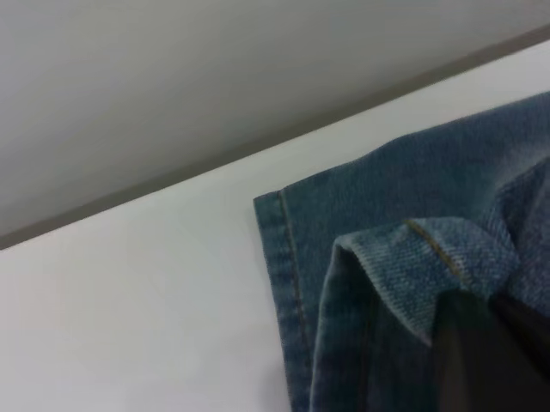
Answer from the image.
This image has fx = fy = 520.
[INFO] the surface at 14,172 to the surface at 131,265 depth separation: 64 mm
[INFO] range the surface at 210,12 to the surface at 100,39: 63 mm
[INFO] the surface at 306,169 camera depth: 317 mm
[INFO] depth at the surface at 94,99: 336 mm
[INFO] distance from camera to the surface at 100,39: 298 mm
[INFO] the surface at 5,82 depth estimate: 300 mm
